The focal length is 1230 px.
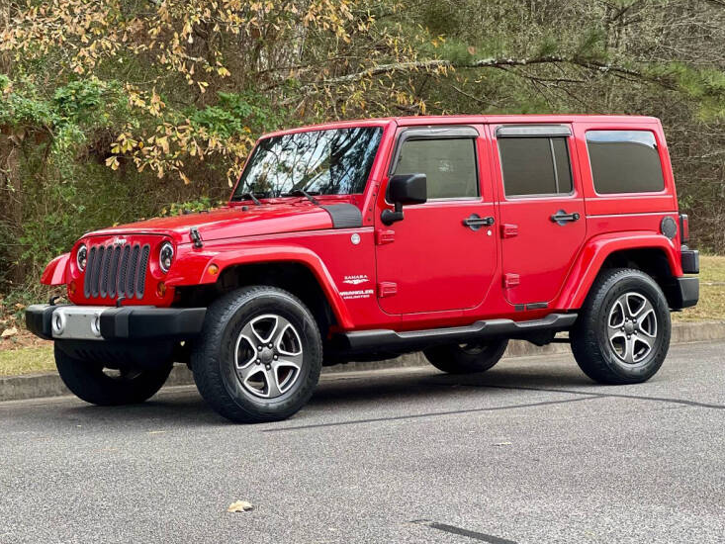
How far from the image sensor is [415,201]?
27.3 feet

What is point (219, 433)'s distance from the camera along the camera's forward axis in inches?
300

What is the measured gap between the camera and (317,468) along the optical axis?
6373mm

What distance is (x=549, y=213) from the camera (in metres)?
9.26

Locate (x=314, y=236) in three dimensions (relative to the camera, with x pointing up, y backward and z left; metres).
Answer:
(0.23, -8.15, 0.32)

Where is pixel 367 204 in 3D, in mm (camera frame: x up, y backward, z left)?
(466, -8471, -34)

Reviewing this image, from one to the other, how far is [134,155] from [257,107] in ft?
6.03

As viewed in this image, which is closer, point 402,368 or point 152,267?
point 152,267

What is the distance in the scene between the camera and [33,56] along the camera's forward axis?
14.6m

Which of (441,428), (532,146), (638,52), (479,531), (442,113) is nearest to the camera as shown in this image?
(479,531)

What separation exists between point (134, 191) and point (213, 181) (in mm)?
1148

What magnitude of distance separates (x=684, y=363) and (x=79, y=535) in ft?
23.5

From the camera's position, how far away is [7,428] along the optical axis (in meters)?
8.01

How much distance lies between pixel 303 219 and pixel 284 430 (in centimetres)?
143

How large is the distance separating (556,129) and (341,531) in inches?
208

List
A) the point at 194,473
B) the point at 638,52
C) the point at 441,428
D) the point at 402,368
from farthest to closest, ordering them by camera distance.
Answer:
1. the point at 638,52
2. the point at 402,368
3. the point at 441,428
4. the point at 194,473

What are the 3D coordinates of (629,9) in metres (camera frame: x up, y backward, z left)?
(4.52, -21.23, -4.60)

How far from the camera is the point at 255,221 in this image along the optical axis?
26.2 ft

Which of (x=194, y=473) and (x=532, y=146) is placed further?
(x=532, y=146)

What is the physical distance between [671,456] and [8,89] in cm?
924

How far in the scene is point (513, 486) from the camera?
19.2 ft

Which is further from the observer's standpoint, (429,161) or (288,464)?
(429,161)

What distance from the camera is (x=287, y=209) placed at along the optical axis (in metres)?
8.39
